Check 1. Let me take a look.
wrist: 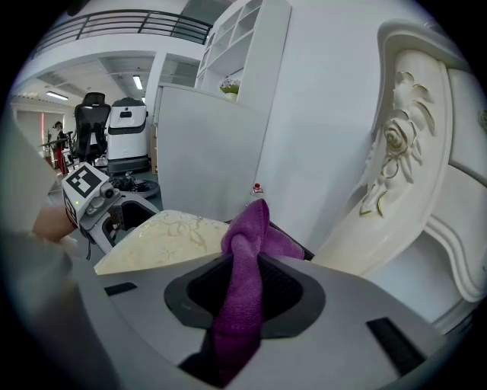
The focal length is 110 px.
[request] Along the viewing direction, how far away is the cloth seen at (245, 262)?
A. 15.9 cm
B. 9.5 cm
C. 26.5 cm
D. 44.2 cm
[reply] B.
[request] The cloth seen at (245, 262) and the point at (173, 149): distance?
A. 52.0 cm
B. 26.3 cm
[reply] A.
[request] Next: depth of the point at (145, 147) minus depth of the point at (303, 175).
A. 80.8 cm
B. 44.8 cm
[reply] A.
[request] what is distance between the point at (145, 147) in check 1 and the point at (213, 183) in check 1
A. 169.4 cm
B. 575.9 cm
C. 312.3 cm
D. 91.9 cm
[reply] A.
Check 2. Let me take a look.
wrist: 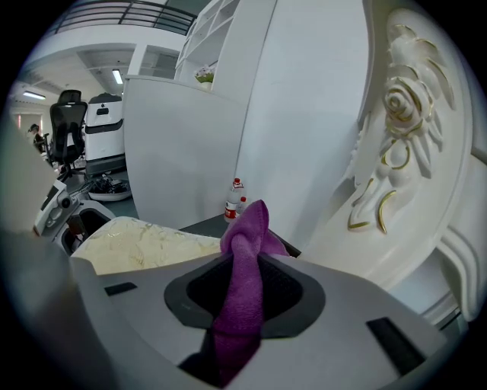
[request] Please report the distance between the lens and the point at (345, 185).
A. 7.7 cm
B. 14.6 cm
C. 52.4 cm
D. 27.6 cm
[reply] D.
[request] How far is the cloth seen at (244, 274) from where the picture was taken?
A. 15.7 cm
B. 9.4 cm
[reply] B.
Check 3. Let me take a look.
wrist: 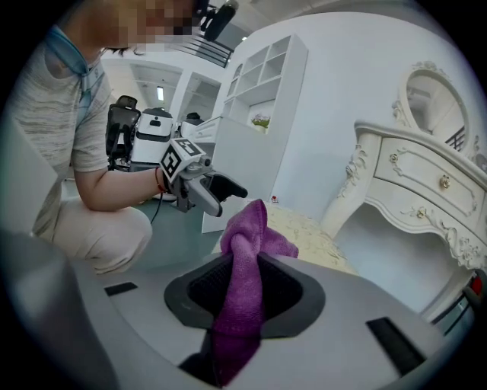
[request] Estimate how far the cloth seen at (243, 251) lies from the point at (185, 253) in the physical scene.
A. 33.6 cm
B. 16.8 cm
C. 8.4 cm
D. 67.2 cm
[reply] D.
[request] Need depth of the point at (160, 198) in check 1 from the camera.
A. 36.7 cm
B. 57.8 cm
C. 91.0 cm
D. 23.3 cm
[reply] C.
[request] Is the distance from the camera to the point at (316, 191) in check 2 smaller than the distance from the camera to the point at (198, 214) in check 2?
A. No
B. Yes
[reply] B.
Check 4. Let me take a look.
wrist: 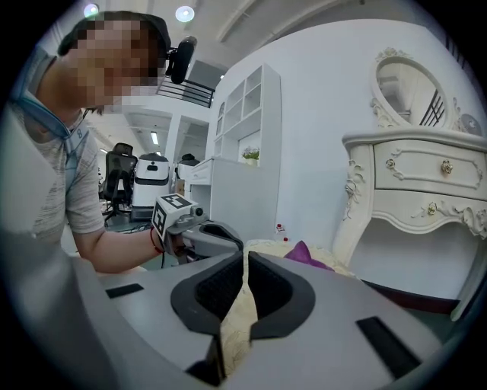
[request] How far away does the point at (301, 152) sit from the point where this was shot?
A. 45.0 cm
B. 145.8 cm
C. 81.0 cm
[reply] C.
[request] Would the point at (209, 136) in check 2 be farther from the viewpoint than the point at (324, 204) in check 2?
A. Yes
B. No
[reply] A.
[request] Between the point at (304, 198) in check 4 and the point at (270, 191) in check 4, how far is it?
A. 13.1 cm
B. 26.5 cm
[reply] B.
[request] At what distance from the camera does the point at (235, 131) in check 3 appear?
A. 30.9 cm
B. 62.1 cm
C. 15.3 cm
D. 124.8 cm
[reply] B.
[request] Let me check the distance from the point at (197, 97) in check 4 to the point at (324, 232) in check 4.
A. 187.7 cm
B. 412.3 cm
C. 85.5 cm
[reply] B.
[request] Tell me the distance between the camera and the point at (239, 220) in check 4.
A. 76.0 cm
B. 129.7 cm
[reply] A.
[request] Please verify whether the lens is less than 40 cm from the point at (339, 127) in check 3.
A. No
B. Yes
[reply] A.
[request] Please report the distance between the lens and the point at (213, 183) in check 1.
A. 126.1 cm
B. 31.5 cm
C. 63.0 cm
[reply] C.
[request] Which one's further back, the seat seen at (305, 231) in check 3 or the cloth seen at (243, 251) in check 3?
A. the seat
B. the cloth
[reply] A.
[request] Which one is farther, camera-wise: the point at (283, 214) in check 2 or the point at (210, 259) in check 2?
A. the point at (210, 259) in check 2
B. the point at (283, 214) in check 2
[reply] B.
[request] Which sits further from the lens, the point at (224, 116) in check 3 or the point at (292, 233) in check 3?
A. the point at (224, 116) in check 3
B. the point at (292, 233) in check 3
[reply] A.
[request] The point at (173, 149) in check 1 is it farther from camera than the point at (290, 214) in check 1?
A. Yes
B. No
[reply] B.
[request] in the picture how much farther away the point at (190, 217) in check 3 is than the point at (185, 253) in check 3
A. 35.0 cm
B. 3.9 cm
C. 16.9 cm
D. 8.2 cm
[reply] A.
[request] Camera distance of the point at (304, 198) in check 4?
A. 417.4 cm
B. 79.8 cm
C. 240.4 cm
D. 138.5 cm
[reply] B.
